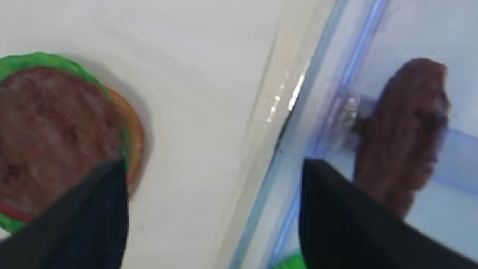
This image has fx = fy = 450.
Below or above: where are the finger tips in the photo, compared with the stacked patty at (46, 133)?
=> In the photo, the finger tips are below the stacked patty at (46, 133).
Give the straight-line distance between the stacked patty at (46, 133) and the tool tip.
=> 7.2 inches in a straight line.
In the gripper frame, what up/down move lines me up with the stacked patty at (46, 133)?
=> Move the gripper 2.1 inches down.
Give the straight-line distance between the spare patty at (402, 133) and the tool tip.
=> 4.4 inches in a straight line.
